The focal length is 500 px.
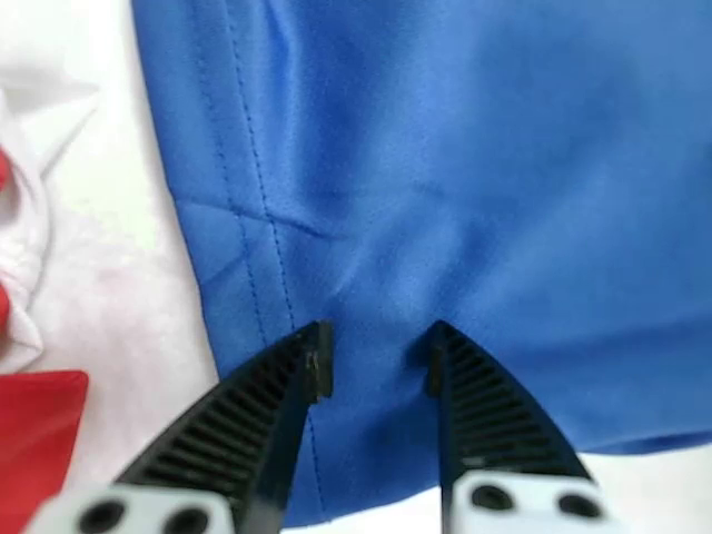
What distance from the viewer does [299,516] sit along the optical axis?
129 mm

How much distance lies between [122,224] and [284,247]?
0.043 m

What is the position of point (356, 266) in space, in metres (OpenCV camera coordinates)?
(0.000, 0.000, 0.115)

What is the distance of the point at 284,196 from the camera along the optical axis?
113mm

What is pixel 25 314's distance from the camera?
126 millimetres

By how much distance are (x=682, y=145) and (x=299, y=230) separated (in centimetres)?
8.6

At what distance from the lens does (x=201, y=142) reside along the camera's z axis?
11.2 centimetres

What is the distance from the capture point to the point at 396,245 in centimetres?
11.6

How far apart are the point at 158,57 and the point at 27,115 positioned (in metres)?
0.032

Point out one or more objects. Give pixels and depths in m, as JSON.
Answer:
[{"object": "cloth", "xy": [445, 189], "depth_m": 0.115}]

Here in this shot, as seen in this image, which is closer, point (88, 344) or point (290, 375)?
point (290, 375)

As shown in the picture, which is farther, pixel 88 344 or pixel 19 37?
pixel 88 344

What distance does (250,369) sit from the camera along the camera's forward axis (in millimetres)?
105

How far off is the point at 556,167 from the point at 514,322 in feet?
0.121

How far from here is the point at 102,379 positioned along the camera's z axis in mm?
135

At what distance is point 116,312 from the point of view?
131 millimetres

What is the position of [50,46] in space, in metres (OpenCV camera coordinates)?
(-0.063, -0.046, 0.105)
